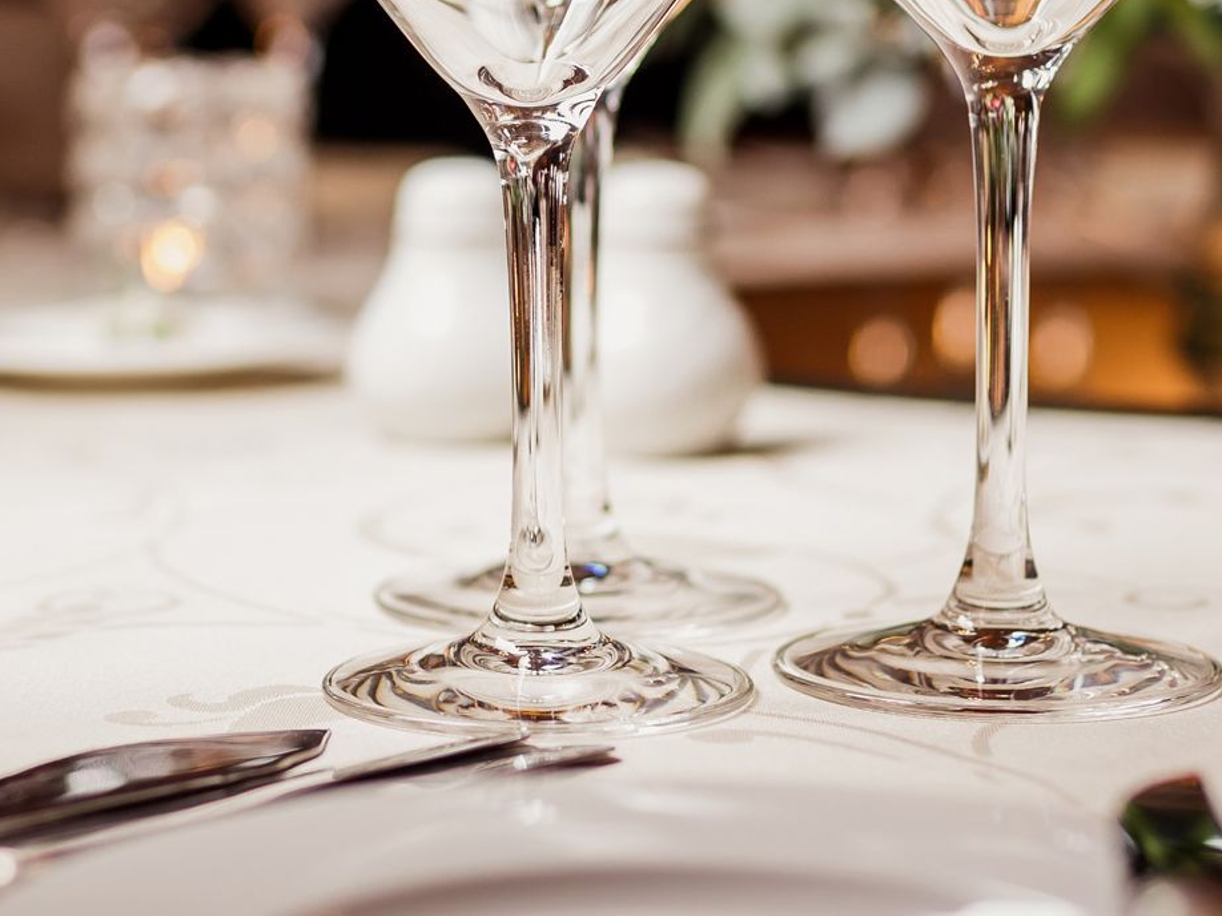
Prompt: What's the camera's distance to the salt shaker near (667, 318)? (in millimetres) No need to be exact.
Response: 804 mm.

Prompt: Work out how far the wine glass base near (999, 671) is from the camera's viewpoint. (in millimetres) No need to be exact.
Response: 604 mm.

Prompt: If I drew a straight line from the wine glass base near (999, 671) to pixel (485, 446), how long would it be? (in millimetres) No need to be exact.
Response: 236 mm.

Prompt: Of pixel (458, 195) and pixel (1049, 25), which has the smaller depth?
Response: Pixel (1049, 25).

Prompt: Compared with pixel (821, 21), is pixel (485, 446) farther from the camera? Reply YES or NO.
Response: NO.

